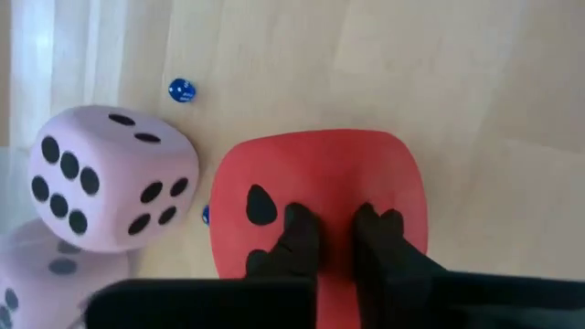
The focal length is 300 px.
How far should the jaws open to grab the tiny blue die at (181,90)? No need to be exact.
2 centimeters
Tell me which of the pink die at (104,186) and the tiny blue die at (181,90) sits nearer to the lens.
the pink die
What's the 3D distance the tiny blue die at (181,90) to the pink die at (104,186)? No need to be exact.
9 centimeters
